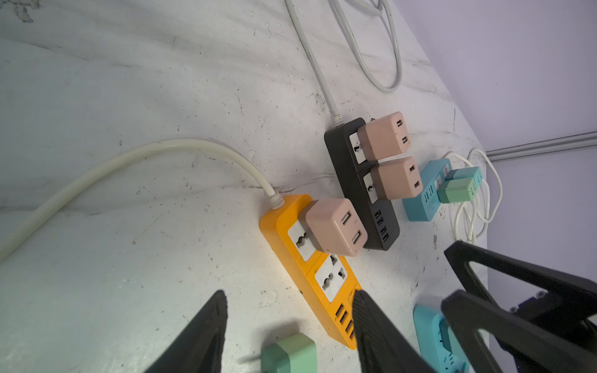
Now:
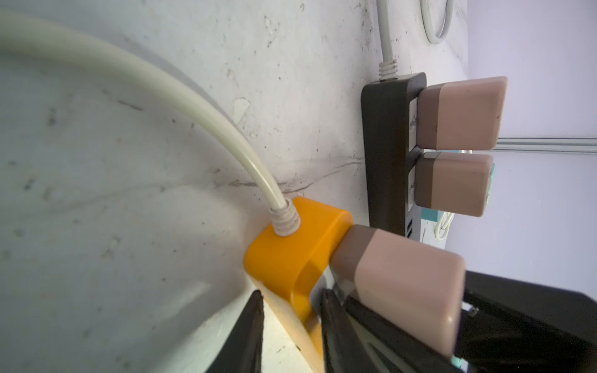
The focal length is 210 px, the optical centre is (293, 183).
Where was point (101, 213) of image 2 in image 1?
[204, 195]
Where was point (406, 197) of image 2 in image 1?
[366, 194]
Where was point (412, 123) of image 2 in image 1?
[357, 147]
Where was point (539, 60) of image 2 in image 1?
[514, 75]
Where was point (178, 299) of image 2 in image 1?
[230, 236]
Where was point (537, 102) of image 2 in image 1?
[534, 107]
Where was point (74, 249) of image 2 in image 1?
[197, 206]
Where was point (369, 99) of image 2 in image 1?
[327, 139]
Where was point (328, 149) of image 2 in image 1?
[303, 169]
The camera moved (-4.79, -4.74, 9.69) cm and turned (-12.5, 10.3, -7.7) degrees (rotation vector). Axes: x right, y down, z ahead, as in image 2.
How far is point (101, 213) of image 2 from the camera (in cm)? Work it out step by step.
Same point in image 1: (204, 195)
Lens distortion: small
Corrected for the turn = (204, 195) rotated by (12.5, -10.3, 7.7) degrees = (155, 131)
Disparity in y = 131 - 213 = -82 px
Pixels from centre = 131 - 183 = -52 px
Depth = (focal length * move down - pixels from centre * move ahead) / disparity = (210 * (-4.74) - (-52) * 9.69) / (-82) = (-995.4 - (-503.88)) / (-82) = -491.52 / (-82) = 6.0 cm
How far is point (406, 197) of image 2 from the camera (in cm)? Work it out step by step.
Same point in image 1: (366, 194)
Lens distortion: small
Corrected for the turn = (366, 194) rotated by (12.5, -10.3, 7.7) degrees = (327, 155)
Disparity in x = 327 - 406 = -79 px
Pixels from centre = 327 - 293 = 34 px
Depth = (focal length * move right - pixels from centre * move ahead) / disparity = (210 * (-4.79) - 34 * 9.69) / (-79) = (-1005.9 - 329.46) / (-79) = -1335.36 / (-79) = 16.9 cm
